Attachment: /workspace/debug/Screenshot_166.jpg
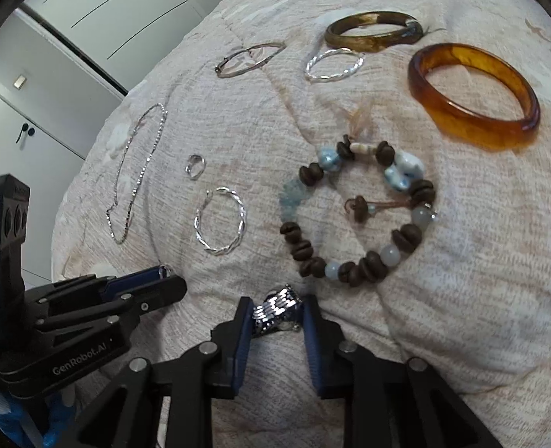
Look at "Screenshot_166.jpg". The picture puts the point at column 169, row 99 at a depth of 21.7 cm.
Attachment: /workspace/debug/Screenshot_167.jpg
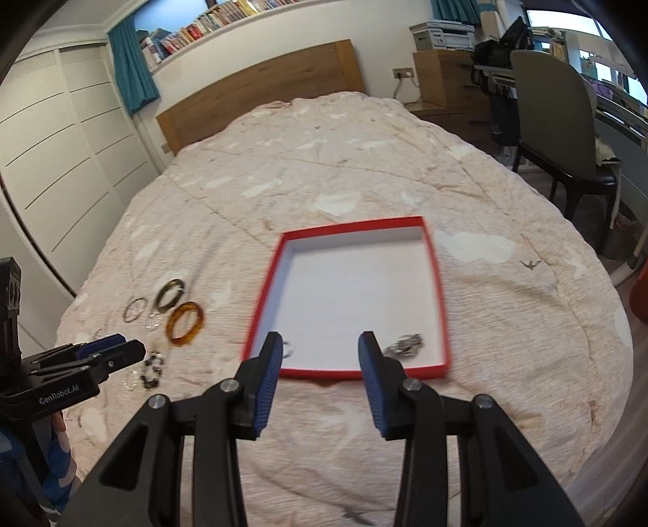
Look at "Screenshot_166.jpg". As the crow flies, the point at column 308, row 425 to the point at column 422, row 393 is 5.2 cm.
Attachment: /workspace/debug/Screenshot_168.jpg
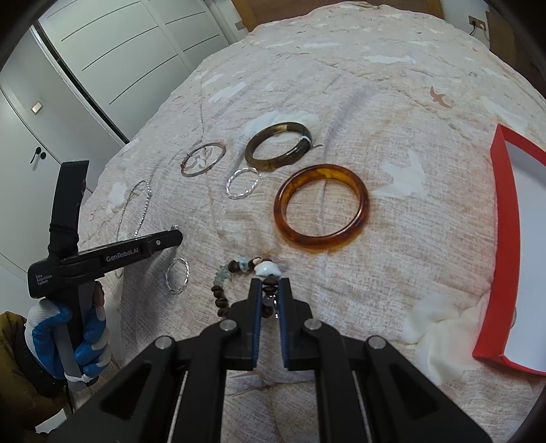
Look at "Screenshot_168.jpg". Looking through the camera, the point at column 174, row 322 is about 17.5 cm away.
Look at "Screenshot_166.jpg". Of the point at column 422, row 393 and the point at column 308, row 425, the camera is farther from the point at column 308, row 425.
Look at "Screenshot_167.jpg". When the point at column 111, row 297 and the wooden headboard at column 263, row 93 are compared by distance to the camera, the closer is the point at column 111, row 297.
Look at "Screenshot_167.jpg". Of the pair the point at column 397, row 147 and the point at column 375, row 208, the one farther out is the point at column 397, row 147.
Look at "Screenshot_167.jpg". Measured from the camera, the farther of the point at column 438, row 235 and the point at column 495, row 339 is the point at column 438, row 235.
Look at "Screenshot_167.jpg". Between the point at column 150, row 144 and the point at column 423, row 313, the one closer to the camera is the point at column 423, row 313.
